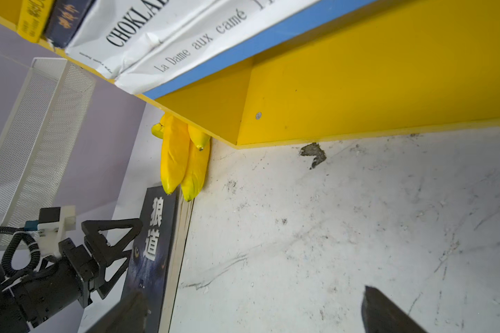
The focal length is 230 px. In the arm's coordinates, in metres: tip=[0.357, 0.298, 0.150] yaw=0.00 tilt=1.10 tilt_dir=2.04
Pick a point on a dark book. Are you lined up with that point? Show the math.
Dark book: at (72, 5)
Where the gripper would land, going straight down: (364, 298)
Error right in the picture ≈ -0.058 m
Error up in the picture ≈ 0.139 m
Picture right, in the arm's axes = (cos(yaw), sin(yaw)) = (cos(0.00), sin(0.00)) = (1.000, 0.000)
Picture up, in the arm's axes = (-sin(yaw), cos(yaw)) = (0.000, 1.000)
Move = error right × picture right + error up × picture up = -0.058 × (1.000, 0.000) + 0.139 × (0.000, 1.000) = (-0.058, 0.139) m
Target = tip + move = (0.357, 0.298) + (-0.058, 0.139) = (0.299, 0.437) m
Distance to move = √((-0.058)² + 0.139²) = 0.151 m
Lined up (within 0.02 m)? 0.151 ≥ 0.02, so no
